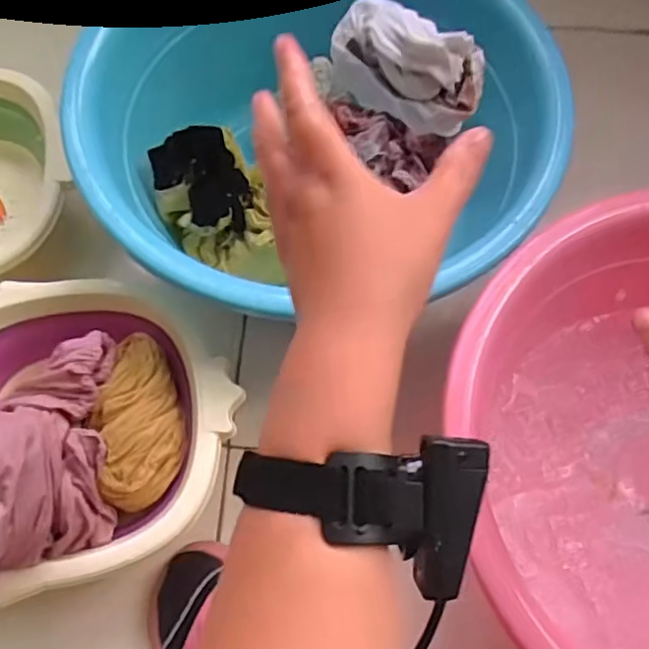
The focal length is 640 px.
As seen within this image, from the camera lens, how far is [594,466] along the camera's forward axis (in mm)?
562

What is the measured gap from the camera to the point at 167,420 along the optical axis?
565 millimetres

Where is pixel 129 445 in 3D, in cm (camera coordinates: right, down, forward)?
(-16.3, 10.2, 54.0)

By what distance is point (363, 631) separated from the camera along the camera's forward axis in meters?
0.233

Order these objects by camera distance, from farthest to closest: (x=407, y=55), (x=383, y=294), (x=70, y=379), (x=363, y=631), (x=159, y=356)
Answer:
(x=159, y=356) → (x=70, y=379) → (x=407, y=55) → (x=383, y=294) → (x=363, y=631)

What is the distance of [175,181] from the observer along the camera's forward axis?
647 mm

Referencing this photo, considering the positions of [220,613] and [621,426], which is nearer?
[220,613]

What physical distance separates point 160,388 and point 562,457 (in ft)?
1.202

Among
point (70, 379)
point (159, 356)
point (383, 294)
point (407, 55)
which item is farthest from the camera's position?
point (159, 356)

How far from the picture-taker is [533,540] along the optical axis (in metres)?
0.528

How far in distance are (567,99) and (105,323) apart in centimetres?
47.9

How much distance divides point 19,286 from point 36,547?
9.67 inches

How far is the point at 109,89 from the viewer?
61.1 centimetres

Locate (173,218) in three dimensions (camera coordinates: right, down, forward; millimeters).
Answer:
(-151, -106, 662)

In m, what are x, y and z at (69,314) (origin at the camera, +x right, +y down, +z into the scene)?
(-0.241, -0.009, 0.623)

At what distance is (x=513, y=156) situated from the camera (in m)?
0.626

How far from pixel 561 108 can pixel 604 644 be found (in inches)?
18.09

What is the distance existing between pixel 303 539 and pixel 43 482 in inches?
12.55

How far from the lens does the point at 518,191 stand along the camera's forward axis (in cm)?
57.6

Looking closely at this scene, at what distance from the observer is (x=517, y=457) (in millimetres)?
561

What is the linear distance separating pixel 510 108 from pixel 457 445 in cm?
46.3

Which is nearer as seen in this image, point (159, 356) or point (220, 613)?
point (220, 613)

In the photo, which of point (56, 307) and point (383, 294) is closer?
point (383, 294)
